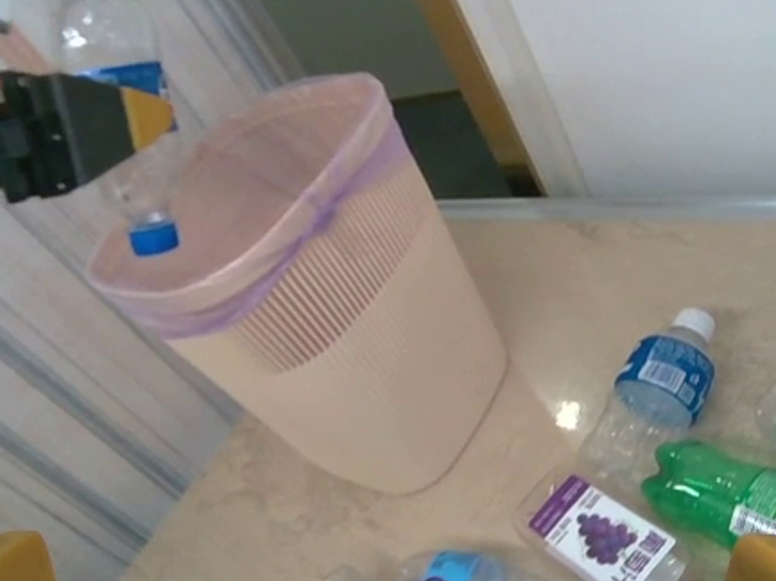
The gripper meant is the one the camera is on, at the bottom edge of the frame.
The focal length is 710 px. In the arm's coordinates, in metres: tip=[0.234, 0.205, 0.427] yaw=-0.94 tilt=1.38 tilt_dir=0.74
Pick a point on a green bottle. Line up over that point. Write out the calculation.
Green bottle: pixel (726, 497)
Going straight down, the gripper lands: below the picture
Gap right in the picture ~ 0.049 m
Gap up in the picture ~ 0.219 m
Picture right, in the arm's axes = (cos(yaw), sin(yaw)) = (cos(-0.94), sin(-0.94)) = (0.590, -0.808)
Picture up, in the arm's axes = (-sin(yaw), cos(yaw)) = (0.808, 0.590)
Move = gap right * picture right + gap up * picture up = 0.049 * (0.590, -0.808) + 0.219 * (0.808, 0.590) = (0.206, 0.090) m
Target = tip + move = (0.234, 0.205) + (0.206, 0.090) = (0.440, 0.295) m
Length of the move = sqrt(0.206**2 + 0.090**2) = 0.225 m
Lined up to begin with (within 0.02 m)? 0.225 >= 0.02, so no
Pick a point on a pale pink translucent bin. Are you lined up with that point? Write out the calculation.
Pale pink translucent bin: pixel (316, 291)
Going straight down, the gripper lands: below the picture
Gap right in the picture ~ -0.145 m
Gap up in the picture ~ 0.332 m
Picture right, in the arm's axes = (cos(yaw), sin(yaw)) = (cos(-0.94), sin(-0.94)) = (0.590, -0.808)
Picture up, in the arm's axes = (-sin(yaw), cos(yaw)) = (0.808, 0.590)
Move = gap right * picture right + gap up * picture up = -0.145 * (0.590, -0.808) + 0.332 * (0.808, 0.590) = (0.183, 0.313) m
Target = tip + move = (0.234, 0.205) + (0.183, 0.313) = (0.417, 0.518) m
Length of the move = sqrt(0.183**2 + 0.313**2) = 0.363 m
Lined up (within 0.02 m)? 0.363 >= 0.02, so no
